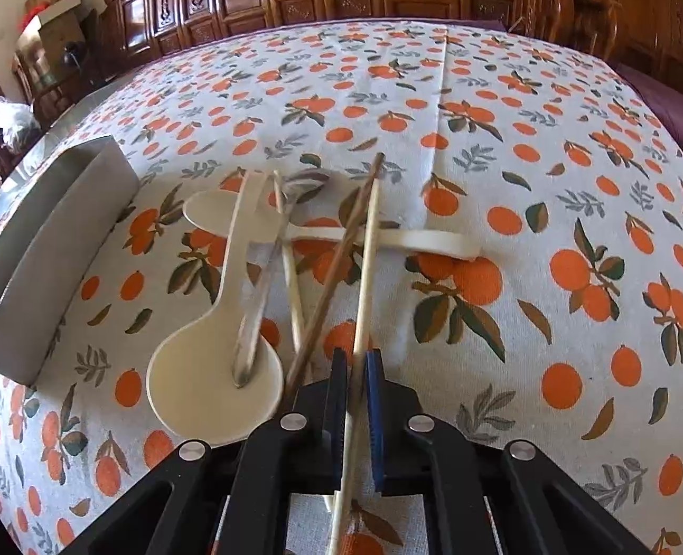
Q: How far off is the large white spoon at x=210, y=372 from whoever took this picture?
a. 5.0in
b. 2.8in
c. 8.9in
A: a
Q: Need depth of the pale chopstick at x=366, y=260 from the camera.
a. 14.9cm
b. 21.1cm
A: a
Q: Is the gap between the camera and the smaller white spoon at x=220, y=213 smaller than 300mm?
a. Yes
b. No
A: a
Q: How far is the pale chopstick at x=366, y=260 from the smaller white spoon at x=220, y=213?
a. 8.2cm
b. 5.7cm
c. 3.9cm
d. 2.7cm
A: a
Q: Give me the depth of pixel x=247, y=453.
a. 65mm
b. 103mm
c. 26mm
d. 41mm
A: a
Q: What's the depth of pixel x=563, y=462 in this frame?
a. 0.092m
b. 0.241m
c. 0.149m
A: a
